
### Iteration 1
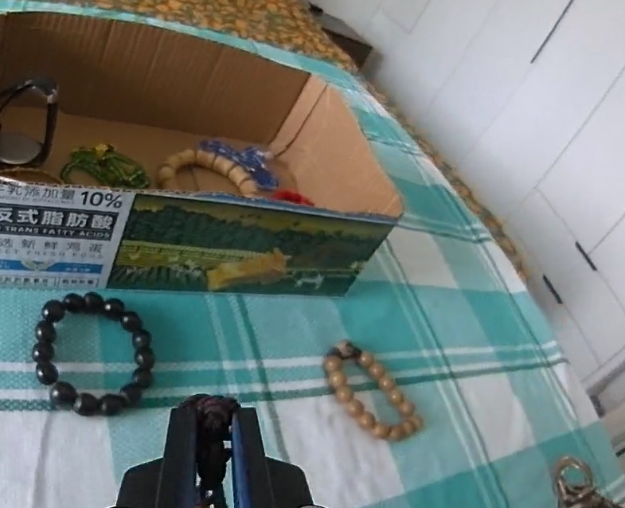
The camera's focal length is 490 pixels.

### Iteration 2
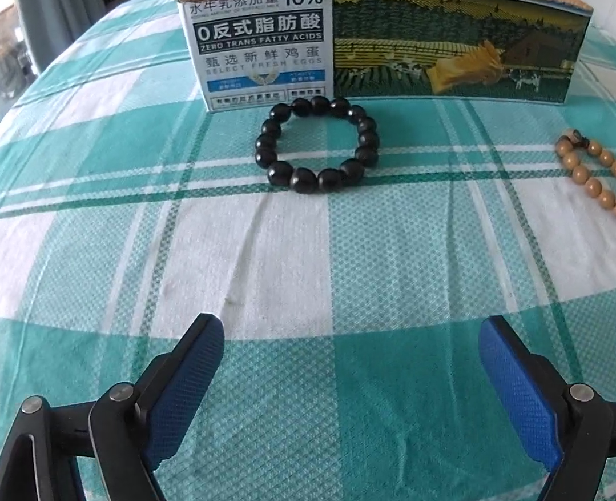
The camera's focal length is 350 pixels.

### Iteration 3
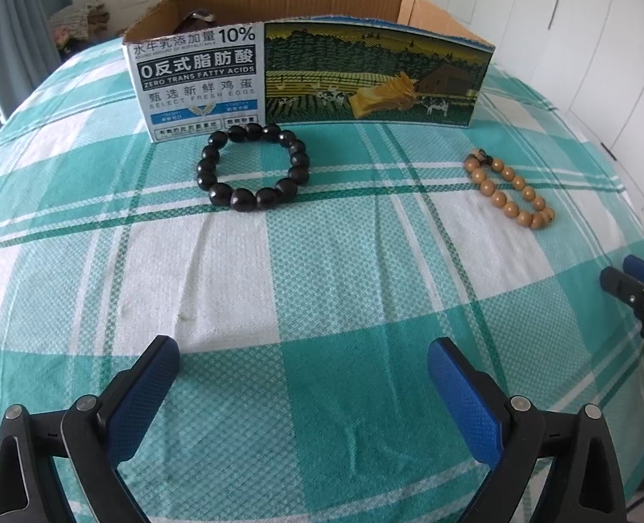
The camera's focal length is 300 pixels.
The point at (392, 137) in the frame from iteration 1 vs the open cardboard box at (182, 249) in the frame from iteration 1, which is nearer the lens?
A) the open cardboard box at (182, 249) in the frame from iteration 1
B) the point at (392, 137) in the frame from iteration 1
A
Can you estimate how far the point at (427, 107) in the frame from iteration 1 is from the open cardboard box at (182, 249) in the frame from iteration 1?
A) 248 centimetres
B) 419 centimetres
A
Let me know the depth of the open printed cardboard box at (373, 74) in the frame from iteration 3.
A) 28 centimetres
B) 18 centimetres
B
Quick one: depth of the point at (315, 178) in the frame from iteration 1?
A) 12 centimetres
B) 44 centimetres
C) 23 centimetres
B
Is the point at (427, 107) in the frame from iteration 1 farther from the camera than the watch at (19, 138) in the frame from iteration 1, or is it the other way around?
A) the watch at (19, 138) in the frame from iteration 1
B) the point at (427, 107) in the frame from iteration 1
B
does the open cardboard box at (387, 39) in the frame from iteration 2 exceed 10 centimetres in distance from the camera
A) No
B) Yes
B
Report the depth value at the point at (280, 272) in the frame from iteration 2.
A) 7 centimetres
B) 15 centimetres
B
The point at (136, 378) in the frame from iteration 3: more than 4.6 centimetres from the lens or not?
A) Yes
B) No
A
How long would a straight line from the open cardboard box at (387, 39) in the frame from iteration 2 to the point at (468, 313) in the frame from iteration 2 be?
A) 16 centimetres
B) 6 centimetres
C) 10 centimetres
A
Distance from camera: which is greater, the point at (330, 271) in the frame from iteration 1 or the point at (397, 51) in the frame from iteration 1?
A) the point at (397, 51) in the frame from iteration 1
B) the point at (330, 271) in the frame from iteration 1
A
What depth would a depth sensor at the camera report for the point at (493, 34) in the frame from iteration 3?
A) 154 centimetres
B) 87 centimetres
A
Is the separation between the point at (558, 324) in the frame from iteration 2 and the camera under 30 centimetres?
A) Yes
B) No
A
